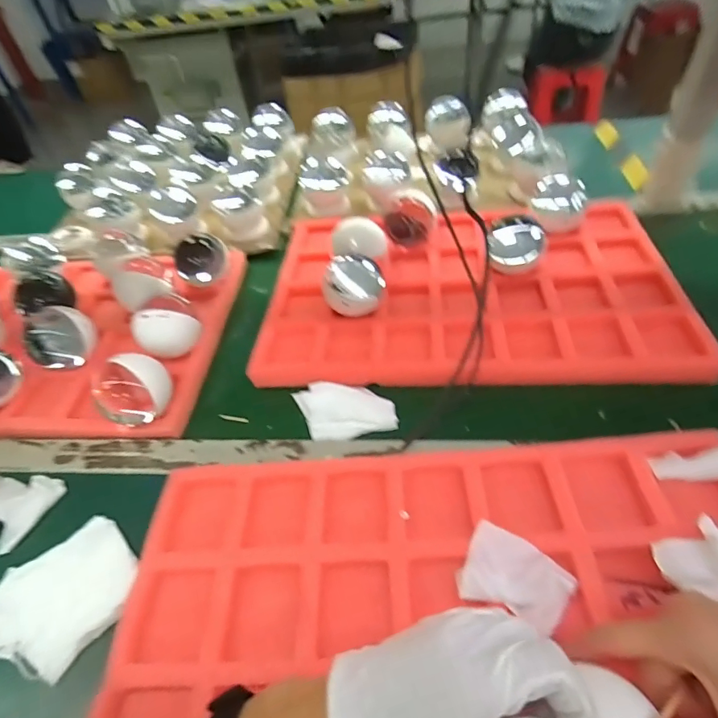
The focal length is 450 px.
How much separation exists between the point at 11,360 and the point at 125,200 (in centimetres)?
33.8

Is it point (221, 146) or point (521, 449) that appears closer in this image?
point (521, 449)

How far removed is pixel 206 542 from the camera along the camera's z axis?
382mm

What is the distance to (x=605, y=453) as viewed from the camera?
392 mm

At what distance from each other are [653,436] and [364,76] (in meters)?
2.17

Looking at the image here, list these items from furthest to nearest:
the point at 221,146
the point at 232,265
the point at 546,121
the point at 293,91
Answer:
the point at 546,121, the point at 293,91, the point at 221,146, the point at 232,265

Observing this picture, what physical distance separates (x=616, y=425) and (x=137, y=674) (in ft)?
1.51

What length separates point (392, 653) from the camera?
0.22 metres

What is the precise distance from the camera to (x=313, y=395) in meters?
0.51

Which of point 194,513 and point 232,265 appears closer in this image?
point 194,513

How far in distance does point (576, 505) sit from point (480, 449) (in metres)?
0.09

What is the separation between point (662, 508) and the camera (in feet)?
1.17

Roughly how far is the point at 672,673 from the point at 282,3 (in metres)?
2.85

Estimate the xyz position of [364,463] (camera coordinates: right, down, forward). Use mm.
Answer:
(5, 96, 419)

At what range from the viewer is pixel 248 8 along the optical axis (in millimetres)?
2288

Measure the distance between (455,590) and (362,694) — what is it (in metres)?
0.14

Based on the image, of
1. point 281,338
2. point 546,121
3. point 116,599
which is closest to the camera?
point 116,599

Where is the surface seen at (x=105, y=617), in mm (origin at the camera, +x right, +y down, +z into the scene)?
(-207, 211, 369)

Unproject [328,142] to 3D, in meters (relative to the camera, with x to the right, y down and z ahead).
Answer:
(-0.055, -0.387, 0.808)

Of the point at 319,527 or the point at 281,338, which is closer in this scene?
the point at 319,527

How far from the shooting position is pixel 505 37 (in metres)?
2.36

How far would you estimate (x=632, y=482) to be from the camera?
377mm

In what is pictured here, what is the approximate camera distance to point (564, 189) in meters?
0.60
